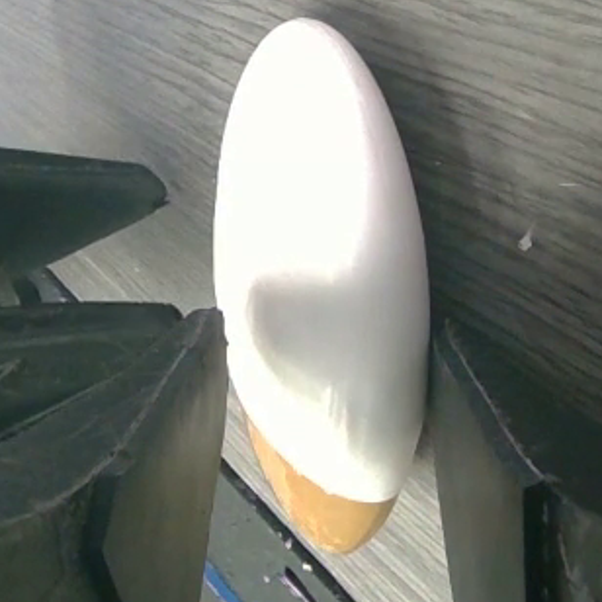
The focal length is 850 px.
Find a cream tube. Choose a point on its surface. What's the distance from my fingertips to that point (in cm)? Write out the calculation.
Where the fingertips would meet: at (324, 338), depth: about 14.9 cm
Cream tube: at (319, 253), depth: about 13.5 cm
Ahead = object depth - fingertip depth = 13.5 - 14.9 = -1.4 cm
Right of the fingertips: about -0.1 cm
Down from the fingertips: about -1.5 cm
Total distance = sqrt(ahead^2 + right^2 + down^2) = sqrt((-1.4)^2 + (-0.1)^2 + (-1.5)^2) = 2.1 cm
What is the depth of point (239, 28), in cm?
17.3
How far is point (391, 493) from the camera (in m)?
0.149
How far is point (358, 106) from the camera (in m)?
0.127
